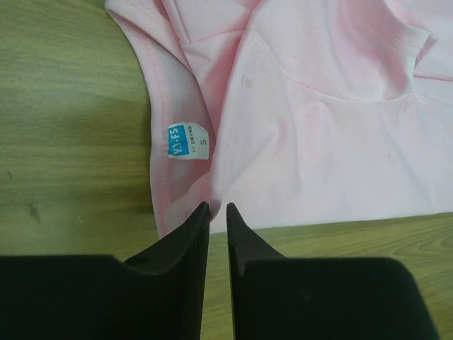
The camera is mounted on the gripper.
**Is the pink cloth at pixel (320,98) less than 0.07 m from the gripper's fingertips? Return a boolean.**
false

